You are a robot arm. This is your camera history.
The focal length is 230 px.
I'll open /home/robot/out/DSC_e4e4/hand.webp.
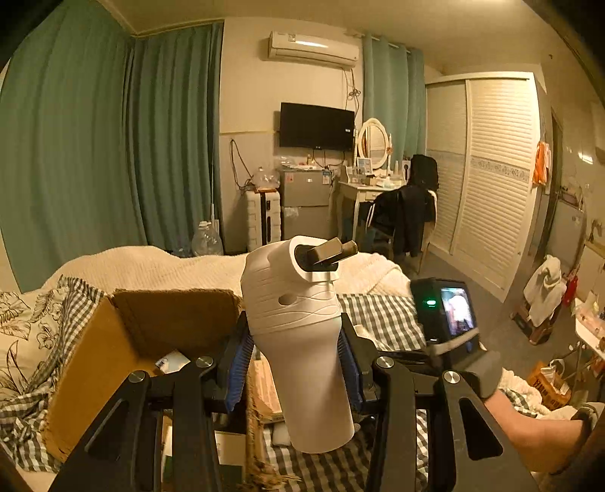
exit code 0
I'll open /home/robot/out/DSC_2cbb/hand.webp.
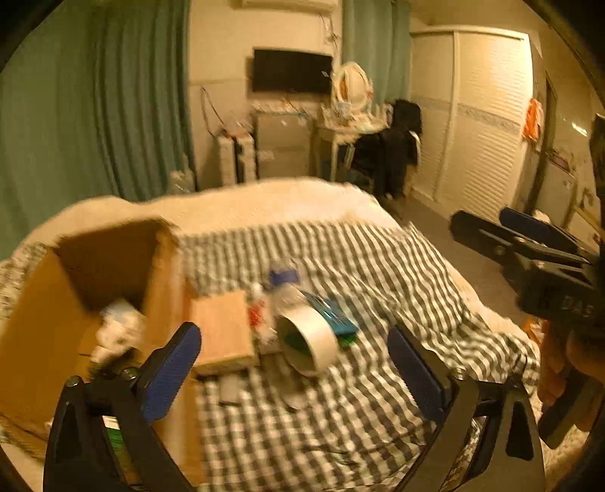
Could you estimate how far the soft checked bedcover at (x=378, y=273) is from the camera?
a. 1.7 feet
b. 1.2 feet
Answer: b.
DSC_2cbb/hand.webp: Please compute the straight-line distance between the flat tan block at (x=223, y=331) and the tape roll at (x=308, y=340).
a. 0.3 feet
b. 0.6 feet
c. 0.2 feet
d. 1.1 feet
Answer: a.
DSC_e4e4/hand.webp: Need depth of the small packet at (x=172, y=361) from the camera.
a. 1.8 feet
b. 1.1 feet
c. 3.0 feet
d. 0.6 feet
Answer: b.
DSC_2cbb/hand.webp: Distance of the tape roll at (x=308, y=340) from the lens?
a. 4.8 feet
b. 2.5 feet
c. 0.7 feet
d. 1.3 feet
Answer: c.
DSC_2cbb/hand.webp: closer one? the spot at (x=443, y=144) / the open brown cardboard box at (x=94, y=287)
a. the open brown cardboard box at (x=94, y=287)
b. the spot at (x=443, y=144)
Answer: a.
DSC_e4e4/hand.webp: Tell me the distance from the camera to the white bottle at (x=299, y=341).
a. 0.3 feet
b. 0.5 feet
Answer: a.
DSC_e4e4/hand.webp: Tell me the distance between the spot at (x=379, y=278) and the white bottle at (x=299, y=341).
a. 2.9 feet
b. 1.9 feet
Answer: b.
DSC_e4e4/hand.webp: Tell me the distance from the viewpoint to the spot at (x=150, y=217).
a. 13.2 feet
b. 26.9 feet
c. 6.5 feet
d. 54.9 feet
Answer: c.
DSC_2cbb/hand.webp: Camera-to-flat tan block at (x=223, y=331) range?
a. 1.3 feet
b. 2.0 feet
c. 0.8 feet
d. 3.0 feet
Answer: c.
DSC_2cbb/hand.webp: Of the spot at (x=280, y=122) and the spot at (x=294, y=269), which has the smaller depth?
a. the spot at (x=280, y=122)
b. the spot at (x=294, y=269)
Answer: b.
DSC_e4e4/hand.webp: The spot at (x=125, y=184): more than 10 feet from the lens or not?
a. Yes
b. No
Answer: b.
